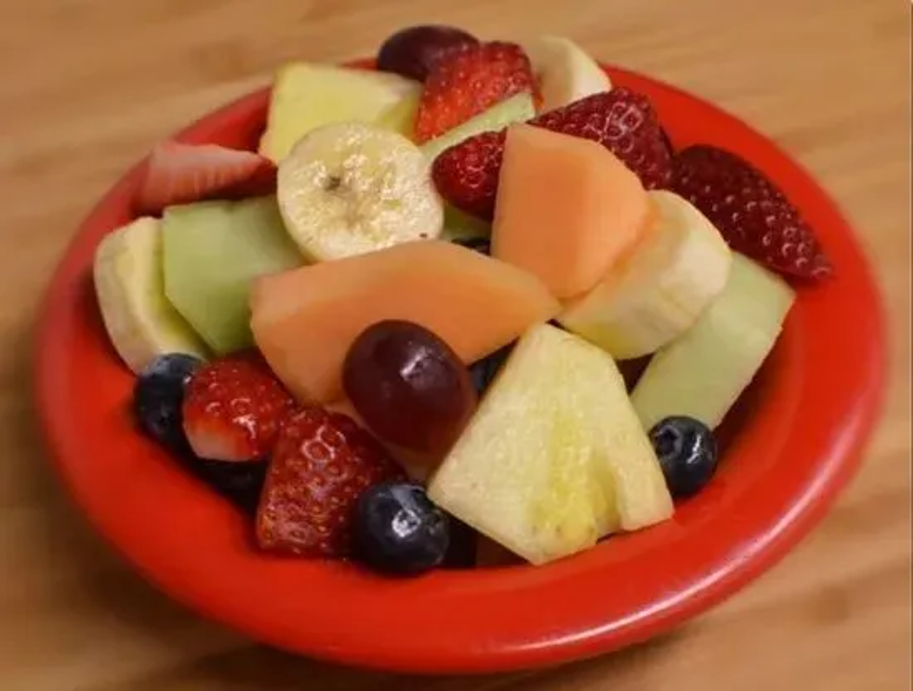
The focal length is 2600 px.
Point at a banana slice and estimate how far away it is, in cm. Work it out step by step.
Pixel: (654, 283)
Edge pixels: (596, 344), (711, 223)
Apparent size = sqrt((711 - 596)^2 + (344 - 223)^2) = 167 px
Real size ≈ 3.1 cm
Distance from the camera = focal length * real size / apparent size = 2600 * 3.1 / 167 = 48.3 cm
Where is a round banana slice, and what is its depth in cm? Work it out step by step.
Pixel: (357, 191)
Edge pixels: (278, 188), (440, 198)
Apparent size = sqrt((440 - 278)^2 + (198 - 188)^2) = 162 px
Real size ≈ 3.1 cm
Distance from the camera = focal length * real size / apparent size = 2600 * 3.1 / 162 = 49.8 cm
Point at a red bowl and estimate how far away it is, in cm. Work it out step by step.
Pixel: (488, 600)
Edge pixels: (77, 500), (867, 434)
Apparent size = sqrt((867 - 77)^2 + (500 - 434)^2) = 793 px
Real size ≈ 14.1 cm
Distance from the camera = focal length * real size / apparent size = 2600 * 14.1 / 793 = 46.2 cm
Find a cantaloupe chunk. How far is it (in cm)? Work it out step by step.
Pixel: (390, 291)
Edge pixels: (251, 328), (546, 288)
Apparent size = sqrt((546 - 251)^2 + (328 - 288)^2) = 298 px
Real size ≈ 5.4 cm
Distance from the camera = focal length * real size / apparent size = 2600 * 5.4 / 298 = 47.1 cm
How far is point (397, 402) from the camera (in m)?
0.46
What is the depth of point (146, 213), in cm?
51.8
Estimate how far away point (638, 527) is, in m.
0.46
